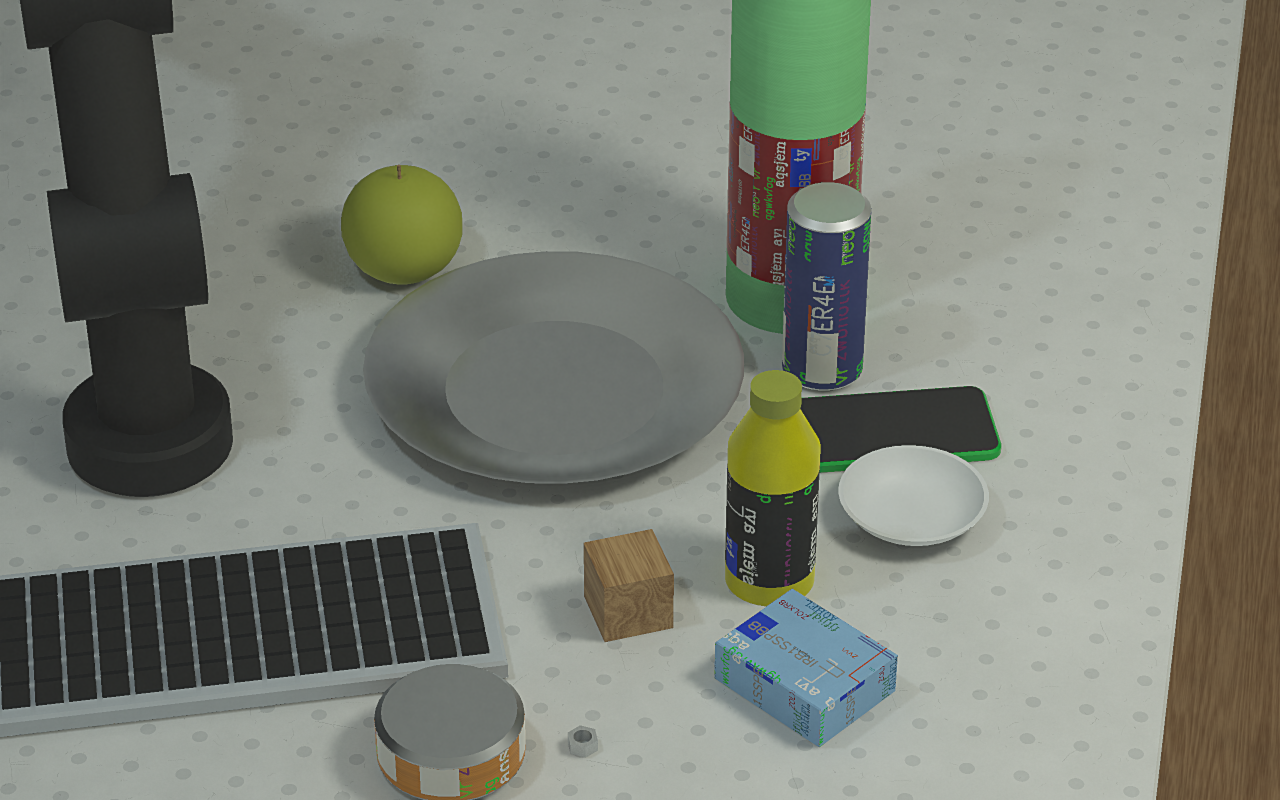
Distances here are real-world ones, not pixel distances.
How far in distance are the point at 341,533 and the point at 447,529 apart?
6.9cm

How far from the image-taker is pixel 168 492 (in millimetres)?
2086

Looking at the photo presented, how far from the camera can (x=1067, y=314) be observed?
224.1 centimetres

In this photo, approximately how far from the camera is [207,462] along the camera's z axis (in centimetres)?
209.2

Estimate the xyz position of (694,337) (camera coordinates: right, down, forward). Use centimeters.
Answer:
(3.6, -4.1, 219.6)

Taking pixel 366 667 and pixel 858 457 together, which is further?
pixel 858 457

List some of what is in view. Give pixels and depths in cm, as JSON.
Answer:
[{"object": "plate", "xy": [553, 367], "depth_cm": 218.8}, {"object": "bottle", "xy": [772, 494], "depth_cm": 195.5}]

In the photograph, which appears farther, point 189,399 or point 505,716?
point 189,399

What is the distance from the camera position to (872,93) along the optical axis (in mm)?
2454

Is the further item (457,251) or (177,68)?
(177,68)

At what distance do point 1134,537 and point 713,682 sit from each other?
0.293 m

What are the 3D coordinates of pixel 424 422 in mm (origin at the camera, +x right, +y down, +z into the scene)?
(-137, 14, 2128)

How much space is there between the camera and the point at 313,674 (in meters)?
1.941

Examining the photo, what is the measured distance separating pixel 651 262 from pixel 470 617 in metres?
0.398

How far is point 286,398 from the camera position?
2168 millimetres

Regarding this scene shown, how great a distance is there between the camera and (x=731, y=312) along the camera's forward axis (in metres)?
2.242

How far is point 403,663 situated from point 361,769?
0.078 metres

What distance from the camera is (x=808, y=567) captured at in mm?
2005
